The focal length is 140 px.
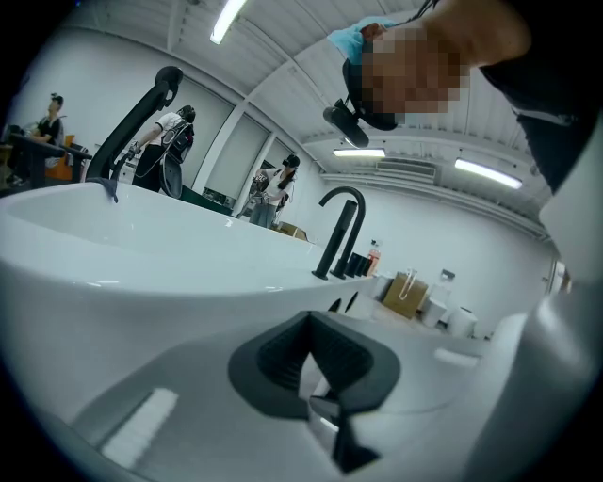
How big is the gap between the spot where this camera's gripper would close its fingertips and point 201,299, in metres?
0.106

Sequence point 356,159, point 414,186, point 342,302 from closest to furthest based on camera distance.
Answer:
point 342,302
point 414,186
point 356,159

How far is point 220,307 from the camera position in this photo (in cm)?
13.1

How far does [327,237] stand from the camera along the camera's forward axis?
3941 mm

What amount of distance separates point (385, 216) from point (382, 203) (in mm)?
335

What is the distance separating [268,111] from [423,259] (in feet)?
14.692

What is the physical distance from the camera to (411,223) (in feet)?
8.903

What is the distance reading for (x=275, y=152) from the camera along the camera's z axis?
10.203ft

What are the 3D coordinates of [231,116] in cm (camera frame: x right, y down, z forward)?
(-142.3, -247.5, 209.2)

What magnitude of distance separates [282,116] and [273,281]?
143.43 inches

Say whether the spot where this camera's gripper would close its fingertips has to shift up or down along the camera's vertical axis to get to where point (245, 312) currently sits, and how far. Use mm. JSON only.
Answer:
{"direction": "down", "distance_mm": 35}

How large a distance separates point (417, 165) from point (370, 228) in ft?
5.680

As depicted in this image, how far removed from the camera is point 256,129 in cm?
258.8

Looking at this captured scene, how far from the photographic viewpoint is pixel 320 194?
14.400 feet

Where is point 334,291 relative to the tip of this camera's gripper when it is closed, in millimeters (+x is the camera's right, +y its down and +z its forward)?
(70, 71, 223)

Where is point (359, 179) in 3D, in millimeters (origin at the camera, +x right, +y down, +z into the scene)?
(1427, -1561, 3297)

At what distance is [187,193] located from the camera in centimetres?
162.9

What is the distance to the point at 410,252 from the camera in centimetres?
262.7

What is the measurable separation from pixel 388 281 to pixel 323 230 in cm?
230.4

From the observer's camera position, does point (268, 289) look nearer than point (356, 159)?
Yes

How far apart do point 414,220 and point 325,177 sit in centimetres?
268.7

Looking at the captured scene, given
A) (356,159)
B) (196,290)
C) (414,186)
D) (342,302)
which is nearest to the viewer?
(196,290)

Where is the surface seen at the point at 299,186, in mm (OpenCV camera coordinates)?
(-109, -1481, 3746)

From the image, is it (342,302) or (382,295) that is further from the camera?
(382,295)

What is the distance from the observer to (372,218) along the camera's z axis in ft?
10.762

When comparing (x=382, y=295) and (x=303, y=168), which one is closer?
(x=382, y=295)

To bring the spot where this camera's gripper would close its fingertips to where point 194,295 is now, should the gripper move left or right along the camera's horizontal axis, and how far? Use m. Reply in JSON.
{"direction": "left", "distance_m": 0.109}
